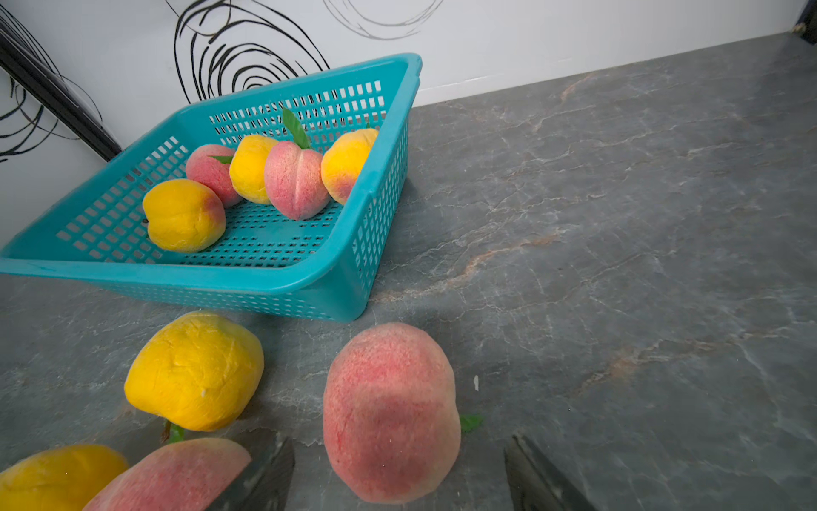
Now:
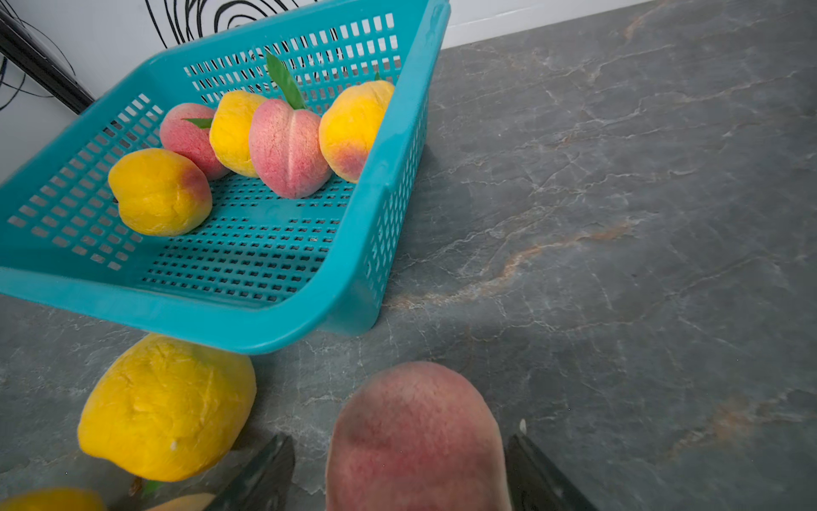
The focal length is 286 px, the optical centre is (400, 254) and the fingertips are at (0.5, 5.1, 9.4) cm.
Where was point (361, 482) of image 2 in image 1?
[350, 387]
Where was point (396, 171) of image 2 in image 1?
[377, 183]
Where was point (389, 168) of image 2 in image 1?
[372, 181]
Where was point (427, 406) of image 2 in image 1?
[396, 338]
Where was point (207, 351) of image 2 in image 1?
[229, 326]
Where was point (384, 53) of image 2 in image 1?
[373, 109]
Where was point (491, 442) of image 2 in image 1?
[441, 366]
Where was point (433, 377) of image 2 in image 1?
[403, 326]
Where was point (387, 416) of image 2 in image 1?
[369, 345]
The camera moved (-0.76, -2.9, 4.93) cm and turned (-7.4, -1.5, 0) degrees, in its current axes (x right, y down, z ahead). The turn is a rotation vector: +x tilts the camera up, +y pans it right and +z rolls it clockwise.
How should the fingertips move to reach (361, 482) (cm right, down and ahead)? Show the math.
In image 1: (350, 387)
Lens distortion: small
Without the rotation = (350, 387) rotated by (7.4, 1.5, 0) degrees = (360, 344)
Shift in y = 344 - 482 = -138 px
Pixels from centre = 344 - 254 = 90 px
Depth = (focal length * move down - pixels from centre * move ahead) / shift = (286 * (-2.9) - 90 * 4.93) / (-138) = (-829.4 - 443.7) / (-138) = -1273.1 / (-138) = 9.2 cm
Right of the camera ≈ -1.2 cm
Down from the camera ≈ 6.8 cm
Offset = (right, down, depth) - fingertips = (-1.2, 6.8, 9.2) - (0.5, 5.1, 9.4) = (-1.7, 1.7, -0.2) cm
Would closing now pinch that exact spot? maybe
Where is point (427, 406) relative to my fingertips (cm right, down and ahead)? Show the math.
In image 1: (396, 338)
Lens distortion: small
Without the rotation = (396, 338) rotated by (7.4, 1.5, 0) degrees = (404, 299)
Shift in y = 299 - 406 = -107 px
Pixels from centre = 299 - 254 = 45 px
Depth = (focal length * move down - pixels from centre * move ahead) / shift = (286 * (-2.9) - 45 * 4.93) / (-107) = (-829.4 - 221.85) / (-107) = -1051.25 / (-107) = 9.8 cm
Right of the camera ≈ 0.9 cm
Down from the camera ≈ 4.9 cm
Offset = (right, down, depth) - fingertips = (0.9, 4.9, 9.8) - (0.5, 5.1, 9.4) = (0.4, -0.2, 0.4) cm
Would closing now pinch that exact spot? yes
